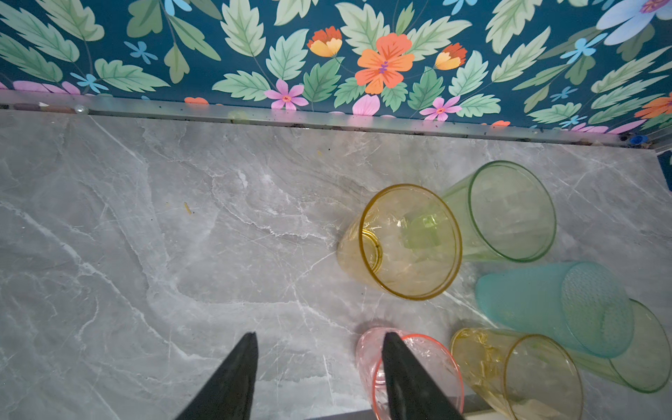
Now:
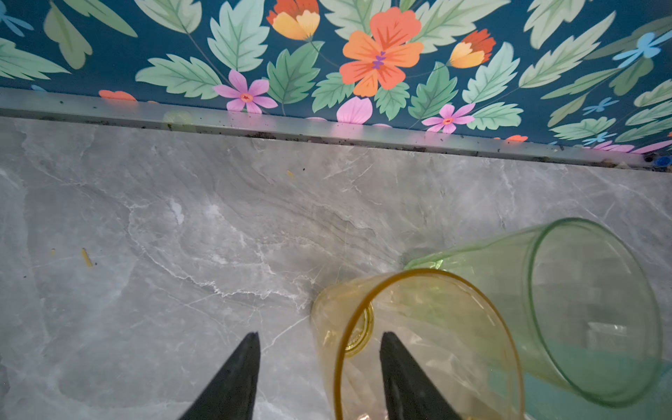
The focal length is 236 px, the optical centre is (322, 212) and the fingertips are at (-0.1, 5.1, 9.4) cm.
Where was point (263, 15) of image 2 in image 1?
[304, 43]
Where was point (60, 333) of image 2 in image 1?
[175, 255]
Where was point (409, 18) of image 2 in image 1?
[403, 39]
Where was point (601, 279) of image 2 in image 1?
[526, 205]
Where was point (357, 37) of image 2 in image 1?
[367, 53]
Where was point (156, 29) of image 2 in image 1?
[234, 55]
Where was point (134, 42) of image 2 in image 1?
[217, 64]
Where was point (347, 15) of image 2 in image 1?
[361, 39]
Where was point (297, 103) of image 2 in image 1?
[323, 101]
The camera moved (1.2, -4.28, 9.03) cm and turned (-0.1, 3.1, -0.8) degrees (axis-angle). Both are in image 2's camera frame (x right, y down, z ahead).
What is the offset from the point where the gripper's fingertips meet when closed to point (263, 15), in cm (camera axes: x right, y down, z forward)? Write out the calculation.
Same point in image 1: (304, 43)
Lens distortion: small
Corrected for the turn = (304, 43) rotated by (0.1, -3.1, 0.8) degrees = (293, 41)
Shift in x = 293 - 263 = 30 px
Pixels from centre = 293 - 322 = -29 px
Depth = (focal length * move right - pixels from centre * move ahead) / shift = (236 * 1.2 - (-29) * 9.03) / 30 = (283.2 - (-261.87)) / 30 = 545.07 / 30 = 18.2 cm
Right of the camera: about -4.6 cm
Down from the camera: about -14.2 cm
Offset = (right, down, depth) - fingertips = (-4.6, -14.2, 18.2) - (-0.1, 5.1, 9.4) = (-4.5, -19.3, 8.8) cm
Between the fingers? no
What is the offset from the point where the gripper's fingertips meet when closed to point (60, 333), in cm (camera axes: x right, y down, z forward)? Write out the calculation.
Same point in image 1: (175, 255)
Lens distortion: small
Corrected for the turn = (175, 255) rotated by (0.1, -3.1, 0.8) degrees = (156, 254)
Shift in x = 156 - 60 = 96 px
Pixels from centre = 156 - 322 = -166 px
Depth = (focal length * move right - pixels from centre * move ahead) / shift = (236 * 1.2 - (-166) * 9.03) / 96 = (283.2 - (-1498.98)) / 96 = 1782.18 / 96 = 18.6 cm
Right of the camera: about -20.8 cm
Down from the camera: about 8.9 cm
Offset = (right, down, depth) - fingertips = (-20.8, 8.9, 18.6) - (-0.1, 5.1, 9.4) = (-20.7, 3.8, 9.2) cm
Between the fingers? no
